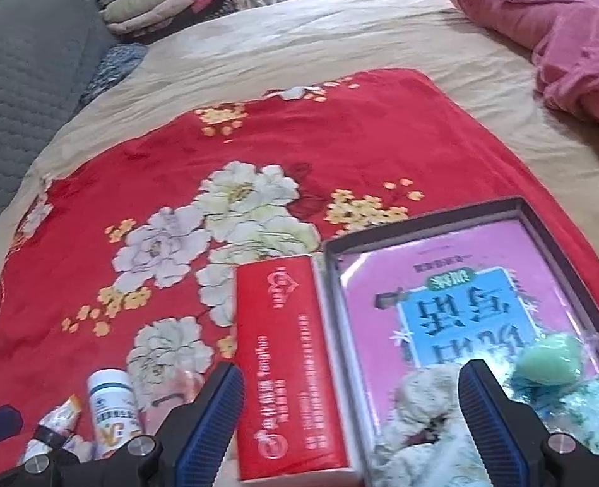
Range to the surface at (509, 424)? Measure in cm. Round it. Digits only.
7
What's the additional depth of the tray @ (542, 287) compared with the scrunchie @ (421, 403)? Measure in cm. Round it. Digits only.
7
i need the depth for the surface at (259, 53)
Measure in cm. Round it. Digits only.
101
How far back from the lens is the red box @ (289, 379)? Measure in cm. Round it. Digits only.
24
Which is nearer to the camera, would you say: the surface at (223, 472) or the surface at (353, 282)?
surface at (223, 472)
Where along the depth axis is the surface at (236, 71), counting from the camera? Measure in cm. Round it. Digits only.
93
Which is nearest the camera out of the surface at (375, 43) and the surface at (125, 24)?
surface at (375, 43)
From the red box @ (289, 379), how far is the scrunchie @ (421, 403)? Measure in cm. Round it. Digits only.
9
